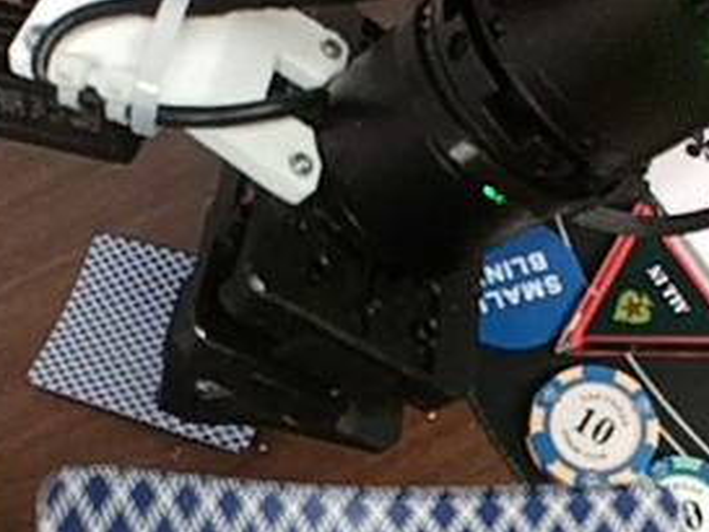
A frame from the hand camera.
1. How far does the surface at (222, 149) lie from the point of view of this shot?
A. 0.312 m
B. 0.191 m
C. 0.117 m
B. 0.191 m
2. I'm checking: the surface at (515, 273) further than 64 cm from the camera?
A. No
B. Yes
A. No
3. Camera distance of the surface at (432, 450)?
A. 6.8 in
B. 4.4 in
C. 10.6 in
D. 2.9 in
C. 10.6 in
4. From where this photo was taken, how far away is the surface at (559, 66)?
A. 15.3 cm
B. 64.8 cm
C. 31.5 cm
A. 15.3 cm
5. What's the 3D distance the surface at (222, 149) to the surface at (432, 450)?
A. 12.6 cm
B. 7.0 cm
A. 12.6 cm
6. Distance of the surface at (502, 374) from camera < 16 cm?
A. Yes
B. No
B. No
